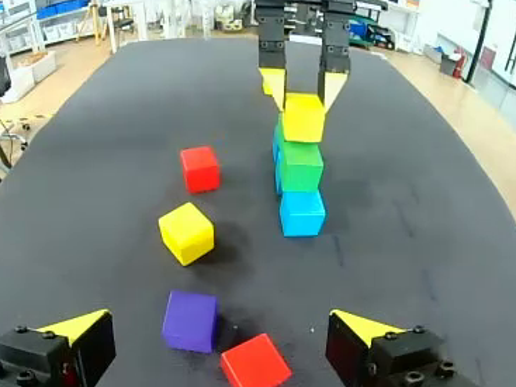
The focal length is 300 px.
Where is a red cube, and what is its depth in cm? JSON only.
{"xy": [198, 161], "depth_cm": 27.0}
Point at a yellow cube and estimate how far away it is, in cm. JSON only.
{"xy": [186, 231], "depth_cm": 21.4}
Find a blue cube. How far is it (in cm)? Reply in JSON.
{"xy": [301, 210], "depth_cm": 23.2}
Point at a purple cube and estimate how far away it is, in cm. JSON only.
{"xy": [189, 322], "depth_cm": 16.7}
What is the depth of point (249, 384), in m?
0.143
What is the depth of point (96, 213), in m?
0.264
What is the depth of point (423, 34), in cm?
352.7
